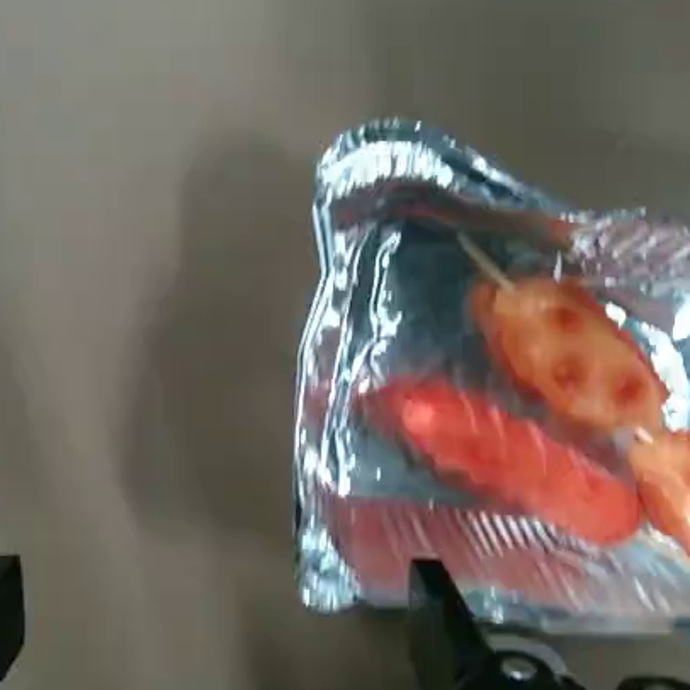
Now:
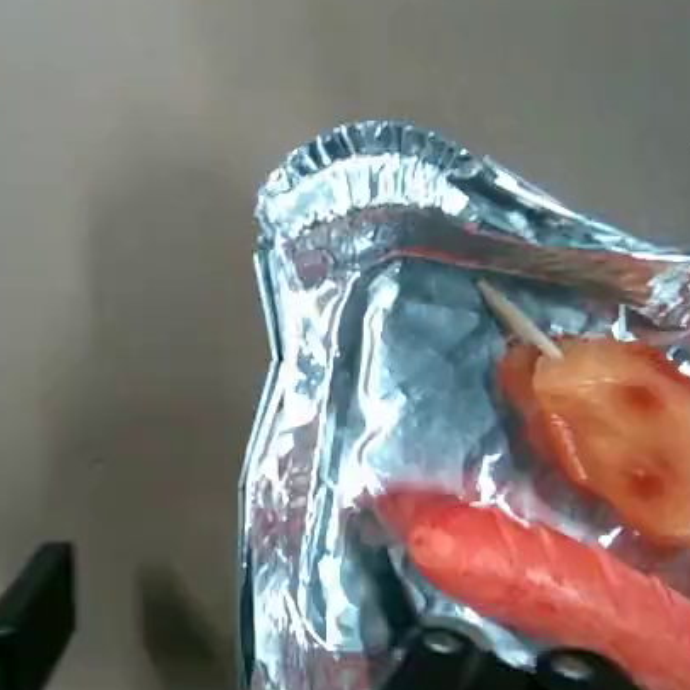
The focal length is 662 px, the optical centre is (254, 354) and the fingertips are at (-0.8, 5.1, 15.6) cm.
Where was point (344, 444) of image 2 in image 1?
[358, 345]
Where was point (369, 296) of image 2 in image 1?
[380, 241]
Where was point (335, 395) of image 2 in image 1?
[353, 310]
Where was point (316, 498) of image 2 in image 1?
[337, 384]
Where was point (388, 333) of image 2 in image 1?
[393, 268]
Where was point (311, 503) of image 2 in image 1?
[334, 387]
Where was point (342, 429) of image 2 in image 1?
[357, 335]
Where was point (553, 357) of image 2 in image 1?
[507, 289]
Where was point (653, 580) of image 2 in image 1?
[567, 447]
